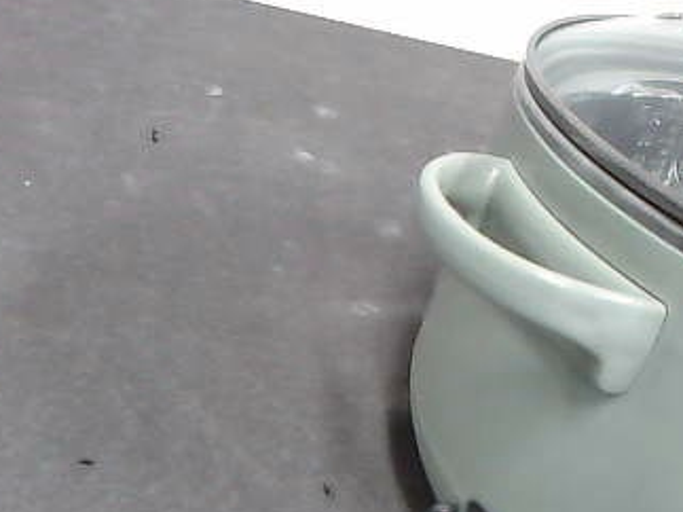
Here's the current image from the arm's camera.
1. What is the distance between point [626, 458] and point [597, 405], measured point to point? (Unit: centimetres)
Approximately 1.4 centimetres.
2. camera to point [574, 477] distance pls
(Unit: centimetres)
Somewhere near 22.2 centimetres.
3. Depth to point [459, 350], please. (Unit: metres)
The depth is 0.261 metres.
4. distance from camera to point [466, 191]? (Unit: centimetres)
Close to 24.3 centimetres.
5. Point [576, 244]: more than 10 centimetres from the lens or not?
yep
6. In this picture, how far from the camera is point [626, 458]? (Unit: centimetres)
The camera is 21.0 centimetres from point [626, 458].
